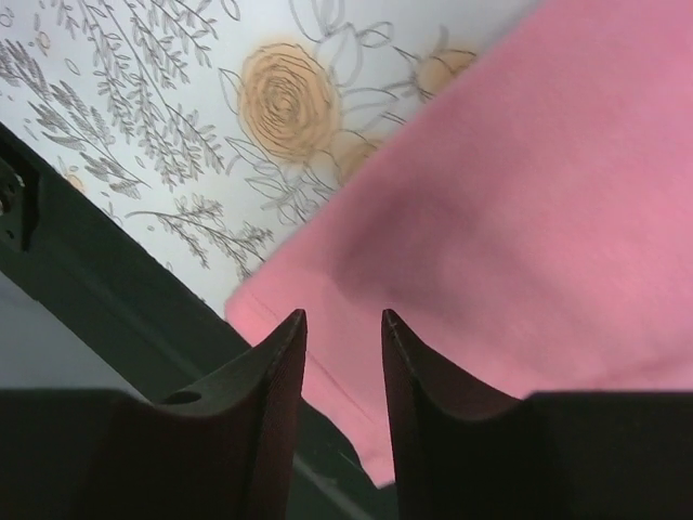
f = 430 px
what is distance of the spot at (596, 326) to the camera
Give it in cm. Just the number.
13.5

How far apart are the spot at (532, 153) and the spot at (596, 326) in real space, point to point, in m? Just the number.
0.060

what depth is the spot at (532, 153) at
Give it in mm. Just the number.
121

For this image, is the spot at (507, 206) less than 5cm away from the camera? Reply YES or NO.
NO

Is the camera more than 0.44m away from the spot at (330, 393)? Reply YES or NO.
NO

